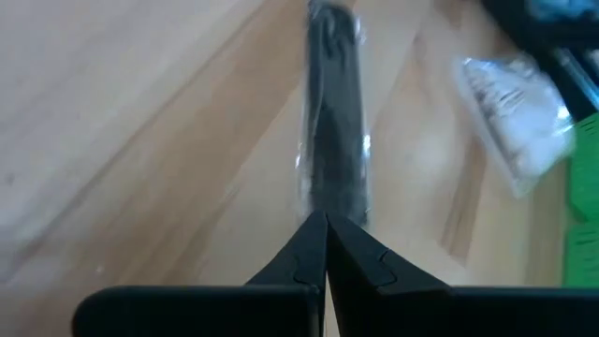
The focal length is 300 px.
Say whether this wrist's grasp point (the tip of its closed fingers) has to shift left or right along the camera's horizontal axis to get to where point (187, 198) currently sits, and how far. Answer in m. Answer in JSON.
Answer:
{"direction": "left", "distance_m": 0.050}

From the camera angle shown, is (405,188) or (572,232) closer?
(405,188)

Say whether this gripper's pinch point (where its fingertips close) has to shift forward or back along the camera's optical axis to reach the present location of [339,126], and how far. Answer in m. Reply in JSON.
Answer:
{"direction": "forward", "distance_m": 0.036}

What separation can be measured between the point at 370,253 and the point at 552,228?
22.8 centimetres

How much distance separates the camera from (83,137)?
9.5cm

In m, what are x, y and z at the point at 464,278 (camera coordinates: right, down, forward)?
(0.089, 0.058, 0.163)

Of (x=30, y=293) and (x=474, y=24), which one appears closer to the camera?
(x=30, y=293)

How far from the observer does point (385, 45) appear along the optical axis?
180 millimetres

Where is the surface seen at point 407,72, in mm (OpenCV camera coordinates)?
(65, -60, 184)

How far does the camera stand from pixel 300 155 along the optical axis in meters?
0.132

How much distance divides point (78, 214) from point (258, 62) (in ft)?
0.293

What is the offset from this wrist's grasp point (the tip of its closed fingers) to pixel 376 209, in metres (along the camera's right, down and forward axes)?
(0.026, -0.001, 0.036)

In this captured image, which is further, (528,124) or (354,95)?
(528,124)

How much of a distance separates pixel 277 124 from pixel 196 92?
0.035m

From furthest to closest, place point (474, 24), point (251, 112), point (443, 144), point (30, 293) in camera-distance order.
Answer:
1. point (474, 24)
2. point (443, 144)
3. point (251, 112)
4. point (30, 293)

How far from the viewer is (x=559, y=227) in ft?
0.745

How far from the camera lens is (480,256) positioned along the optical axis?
174mm

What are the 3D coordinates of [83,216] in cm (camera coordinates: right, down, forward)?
(-6.5, 1.4, 9.0)

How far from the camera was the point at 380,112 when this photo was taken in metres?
0.163

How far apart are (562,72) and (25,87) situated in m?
0.368

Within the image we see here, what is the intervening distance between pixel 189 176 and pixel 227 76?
4.5cm

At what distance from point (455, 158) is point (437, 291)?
16.9cm

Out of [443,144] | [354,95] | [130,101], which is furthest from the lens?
[443,144]

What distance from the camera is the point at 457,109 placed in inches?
7.86

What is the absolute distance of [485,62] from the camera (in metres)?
0.231

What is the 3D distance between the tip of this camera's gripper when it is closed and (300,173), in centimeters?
2.9

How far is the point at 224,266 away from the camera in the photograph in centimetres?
10.5
